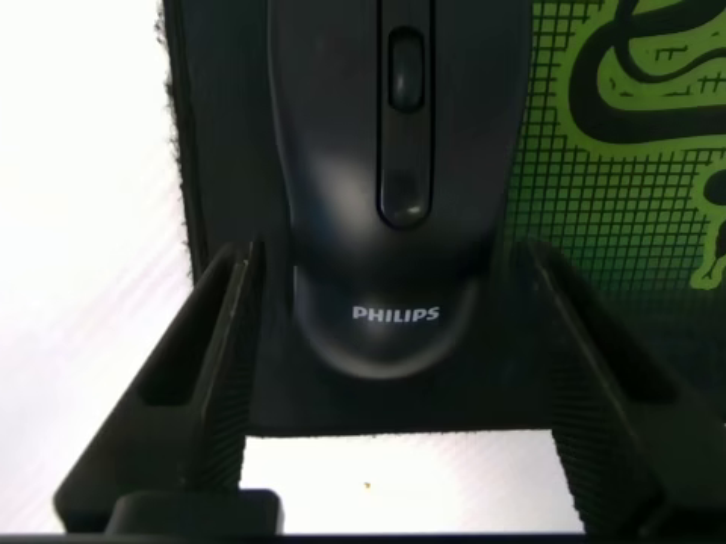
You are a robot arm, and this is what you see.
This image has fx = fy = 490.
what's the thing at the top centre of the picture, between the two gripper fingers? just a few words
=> a computer mouse
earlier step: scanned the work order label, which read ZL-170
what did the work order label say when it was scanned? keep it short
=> ZL-170
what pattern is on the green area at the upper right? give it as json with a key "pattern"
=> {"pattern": "grid"}
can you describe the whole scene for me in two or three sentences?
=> a black philips computer mouse sits on a dark mouse pad with a green and black design on its right side. the pad is on a bright white surface, and two dark gripper fingers reach in from the bottom left and right.
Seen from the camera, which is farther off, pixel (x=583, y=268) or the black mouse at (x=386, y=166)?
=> The farther one is pixel (x=583, y=268).
